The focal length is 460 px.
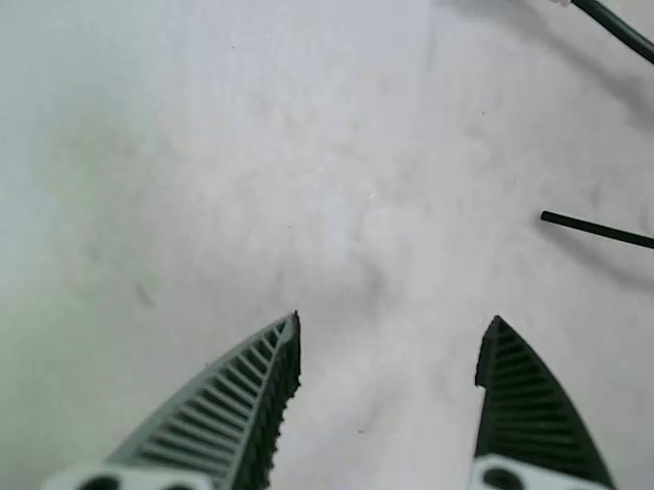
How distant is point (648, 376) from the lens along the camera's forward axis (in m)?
0.14

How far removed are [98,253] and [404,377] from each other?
0.365ft

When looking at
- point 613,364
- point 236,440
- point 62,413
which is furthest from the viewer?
point 62,413

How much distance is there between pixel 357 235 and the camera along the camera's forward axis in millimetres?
149

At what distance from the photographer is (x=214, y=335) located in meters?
0.15

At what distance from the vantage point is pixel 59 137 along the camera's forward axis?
6.51 inches

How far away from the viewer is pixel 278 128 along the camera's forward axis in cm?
15.3

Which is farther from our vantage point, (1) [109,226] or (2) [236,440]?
(1) [109,226]

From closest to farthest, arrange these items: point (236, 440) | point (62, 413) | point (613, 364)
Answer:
point (236, 440), point (613, 364), point (62, 413)

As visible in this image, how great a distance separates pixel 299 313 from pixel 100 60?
0.366 ft

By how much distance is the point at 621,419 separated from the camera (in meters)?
0.14

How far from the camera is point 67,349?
162 millimetres

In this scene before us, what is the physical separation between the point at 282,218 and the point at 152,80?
66 millimetres

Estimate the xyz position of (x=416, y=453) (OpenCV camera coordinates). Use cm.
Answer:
(3.1, 6.6, 14.5)

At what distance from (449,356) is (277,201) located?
7.3cm

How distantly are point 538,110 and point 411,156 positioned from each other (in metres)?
0.04

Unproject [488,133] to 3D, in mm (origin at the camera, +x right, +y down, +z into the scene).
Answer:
(54, -33, 146)

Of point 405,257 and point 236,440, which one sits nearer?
point 236,440

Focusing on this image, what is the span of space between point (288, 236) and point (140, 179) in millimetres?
56

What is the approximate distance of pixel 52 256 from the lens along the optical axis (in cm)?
16.5

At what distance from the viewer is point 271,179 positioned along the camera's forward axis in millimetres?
153

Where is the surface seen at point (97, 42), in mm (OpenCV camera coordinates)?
(-76, -69, 162)

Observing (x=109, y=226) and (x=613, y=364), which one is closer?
(x=613, y=364)
